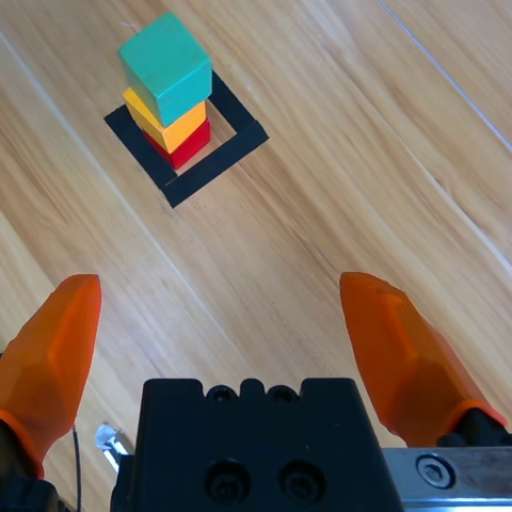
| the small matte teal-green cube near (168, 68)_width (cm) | 4.7 |
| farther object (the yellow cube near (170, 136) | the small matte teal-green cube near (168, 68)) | yellow cube |
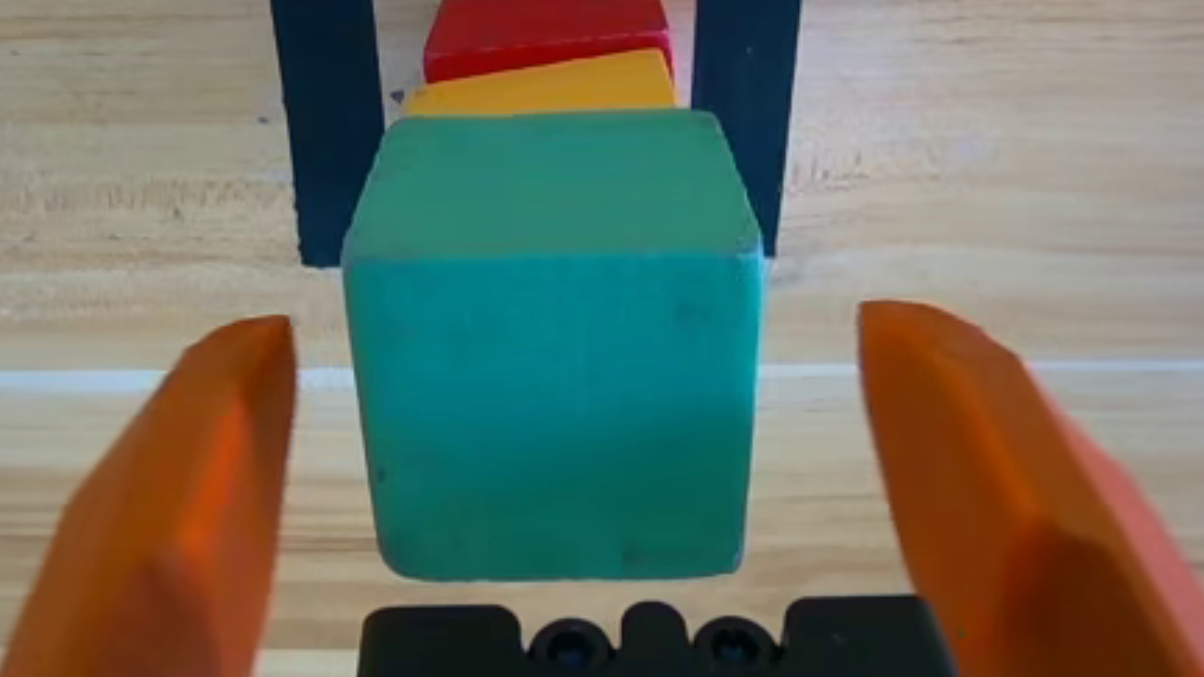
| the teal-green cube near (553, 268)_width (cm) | 3.9 |
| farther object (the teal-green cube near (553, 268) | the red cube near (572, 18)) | red cube |
